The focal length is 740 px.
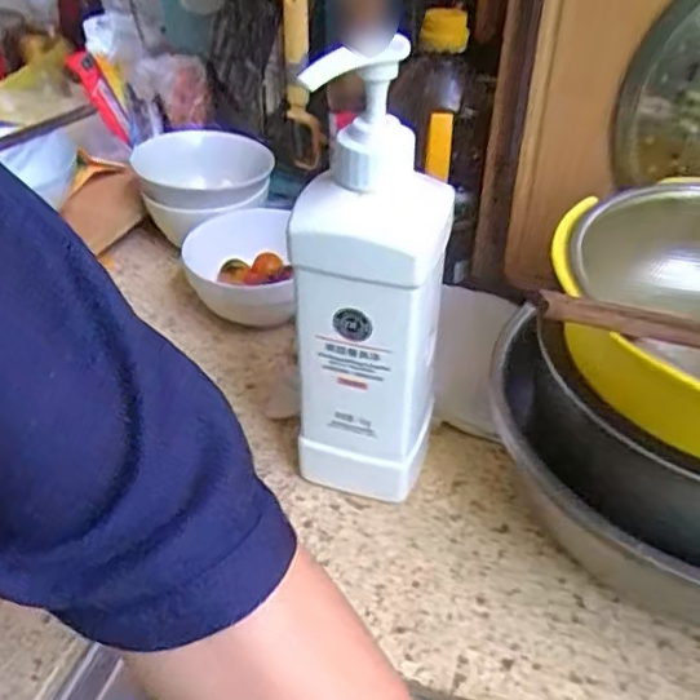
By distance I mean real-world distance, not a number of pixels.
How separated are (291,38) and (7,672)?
22.11 inches

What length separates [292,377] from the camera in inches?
25.11

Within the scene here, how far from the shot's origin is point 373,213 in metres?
0.379

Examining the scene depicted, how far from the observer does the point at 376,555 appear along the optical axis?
0.471 meters

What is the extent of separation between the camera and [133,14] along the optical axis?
0.754 metres

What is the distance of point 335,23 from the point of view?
672 millimetres

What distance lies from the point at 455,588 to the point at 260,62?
52.3 cm

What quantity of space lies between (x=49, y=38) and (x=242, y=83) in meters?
0.247

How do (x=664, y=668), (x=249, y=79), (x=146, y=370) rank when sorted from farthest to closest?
(x=249, y=79)
(x=664, y=668)
(x=146, y=370)

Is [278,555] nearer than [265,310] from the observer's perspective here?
Yes

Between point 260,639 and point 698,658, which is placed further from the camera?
point 698,658

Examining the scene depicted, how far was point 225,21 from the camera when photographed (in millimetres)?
711

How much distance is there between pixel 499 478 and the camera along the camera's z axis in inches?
20.57

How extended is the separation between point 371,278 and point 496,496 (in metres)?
0.210

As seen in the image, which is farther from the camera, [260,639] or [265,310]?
[265,310]

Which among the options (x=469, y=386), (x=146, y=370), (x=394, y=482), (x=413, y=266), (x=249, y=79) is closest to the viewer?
(x=146, y=370)

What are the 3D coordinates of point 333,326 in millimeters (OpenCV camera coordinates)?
(-9, -14, 417)

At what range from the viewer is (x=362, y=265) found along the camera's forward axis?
15.03 inches

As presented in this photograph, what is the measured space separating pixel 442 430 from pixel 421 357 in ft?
0.387

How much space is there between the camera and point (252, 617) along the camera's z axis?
0.258 meters

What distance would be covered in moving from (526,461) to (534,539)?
96mm

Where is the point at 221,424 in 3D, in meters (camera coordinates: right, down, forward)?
(-0.046, 0.027, 0.264)

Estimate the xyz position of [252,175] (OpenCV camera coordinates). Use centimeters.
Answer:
(-9.6, -17.3, 72.6)
